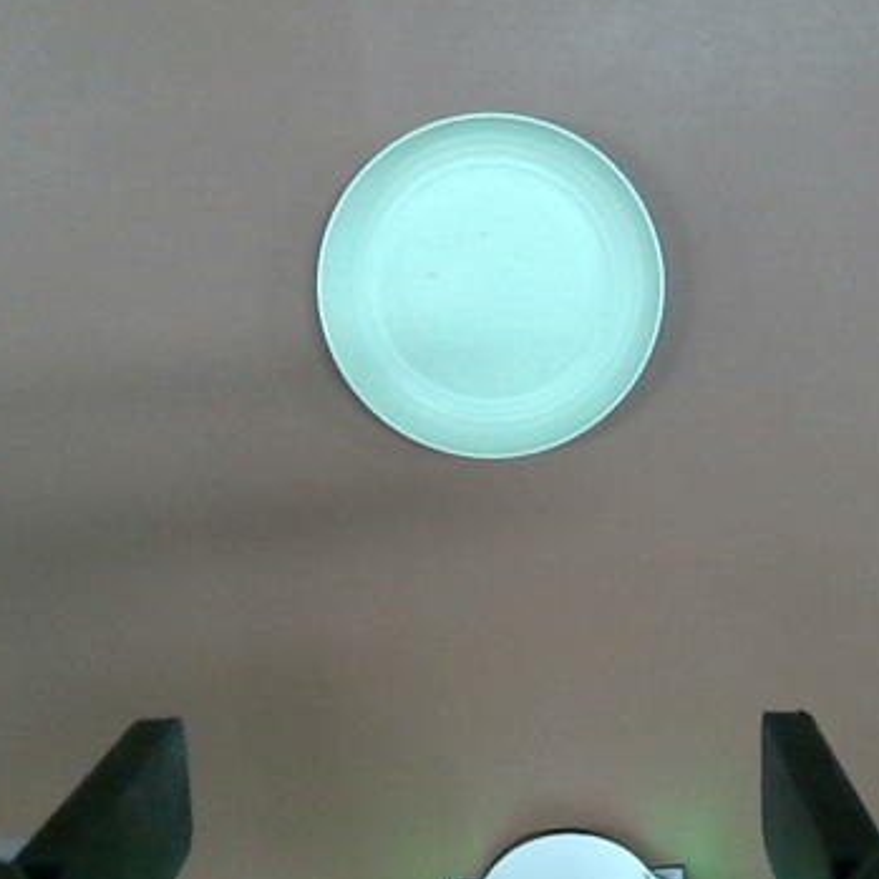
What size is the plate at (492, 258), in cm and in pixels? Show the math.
Real size ≈ 22.6 cm
Edge pixels: (318, 285), (663, 285)
Size in pixels = 663 - 318 = 345 px
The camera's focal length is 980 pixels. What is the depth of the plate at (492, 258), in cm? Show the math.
Depth = focal length · real size / size in pixels = 980 · 22.6 / 345 = 64.2 cm
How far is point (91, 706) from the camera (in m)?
0.718
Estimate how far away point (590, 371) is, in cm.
65.8
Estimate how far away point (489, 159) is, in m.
0.633
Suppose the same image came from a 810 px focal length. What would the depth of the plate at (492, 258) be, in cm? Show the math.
Depth = focal length · real size / size in pixels = 810 · 22.6 / 345 = 53.1 cm
